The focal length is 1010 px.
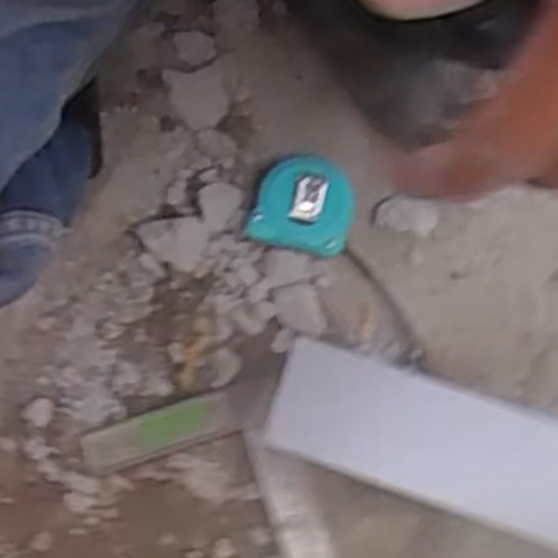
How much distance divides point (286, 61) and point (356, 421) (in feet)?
0.929

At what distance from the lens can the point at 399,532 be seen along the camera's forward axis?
2.201ft

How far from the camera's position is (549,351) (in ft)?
2.294

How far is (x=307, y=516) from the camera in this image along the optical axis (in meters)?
0.659

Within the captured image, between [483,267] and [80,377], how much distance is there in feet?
0.950

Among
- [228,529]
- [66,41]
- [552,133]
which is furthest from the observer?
[228,529]

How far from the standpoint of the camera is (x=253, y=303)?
0.680m

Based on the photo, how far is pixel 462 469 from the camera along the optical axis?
22.51 inches

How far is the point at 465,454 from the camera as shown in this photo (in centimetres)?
57.6

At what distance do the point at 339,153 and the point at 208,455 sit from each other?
230 millimetres

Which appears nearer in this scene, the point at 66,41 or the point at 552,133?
the point at 552,133

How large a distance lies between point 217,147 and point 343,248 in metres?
0.116

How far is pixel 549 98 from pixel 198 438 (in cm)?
45.8

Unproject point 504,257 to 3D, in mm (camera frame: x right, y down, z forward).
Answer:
(157, -15, 712)

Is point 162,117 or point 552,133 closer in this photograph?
point 552,133

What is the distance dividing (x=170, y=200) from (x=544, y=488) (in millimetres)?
316

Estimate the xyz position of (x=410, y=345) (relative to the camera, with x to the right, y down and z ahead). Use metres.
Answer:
(0.089, 0.045, 0.690)

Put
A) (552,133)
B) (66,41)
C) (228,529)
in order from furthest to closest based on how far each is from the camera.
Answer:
(228,529) > (66,41) > (552,133)

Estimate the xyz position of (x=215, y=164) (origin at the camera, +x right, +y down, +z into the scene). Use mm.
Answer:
(-45, -81, 708)

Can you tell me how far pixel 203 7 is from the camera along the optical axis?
2.361 ft

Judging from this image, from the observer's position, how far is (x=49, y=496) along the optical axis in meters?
0.666

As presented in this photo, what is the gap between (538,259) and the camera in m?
0.713
